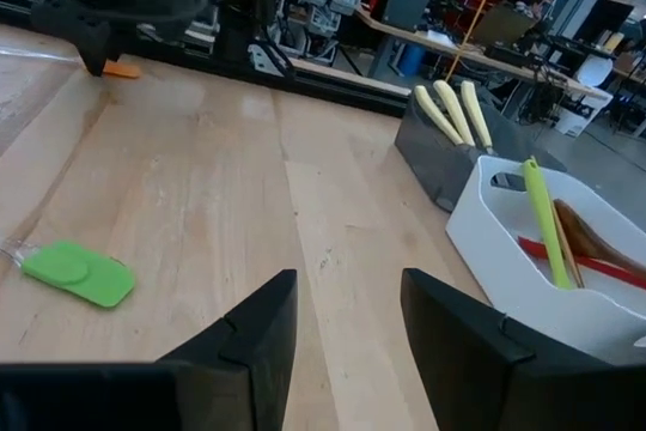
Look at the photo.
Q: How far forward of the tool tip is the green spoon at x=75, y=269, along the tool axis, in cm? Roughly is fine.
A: 11 cm
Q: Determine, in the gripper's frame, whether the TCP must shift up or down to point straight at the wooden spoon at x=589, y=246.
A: Down
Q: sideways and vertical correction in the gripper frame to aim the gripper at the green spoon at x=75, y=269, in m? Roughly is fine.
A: Left 0.15 m, down 0.05 m
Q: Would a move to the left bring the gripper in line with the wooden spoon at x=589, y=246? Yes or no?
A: No
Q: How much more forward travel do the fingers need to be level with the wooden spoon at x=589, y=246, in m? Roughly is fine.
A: 0.22 m
